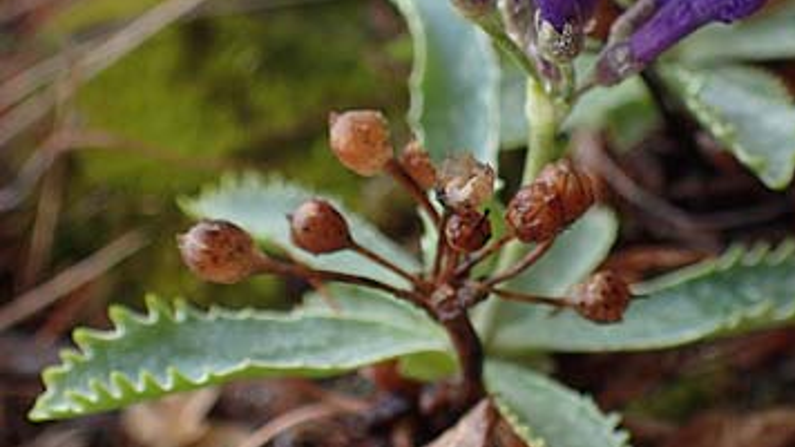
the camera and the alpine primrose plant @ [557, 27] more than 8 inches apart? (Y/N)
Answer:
N
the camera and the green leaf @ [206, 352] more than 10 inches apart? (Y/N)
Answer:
N
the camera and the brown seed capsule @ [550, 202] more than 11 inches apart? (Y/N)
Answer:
N
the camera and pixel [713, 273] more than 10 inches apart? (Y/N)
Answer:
N
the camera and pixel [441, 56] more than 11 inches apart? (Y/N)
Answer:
N
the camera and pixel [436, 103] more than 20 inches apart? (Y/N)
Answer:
N
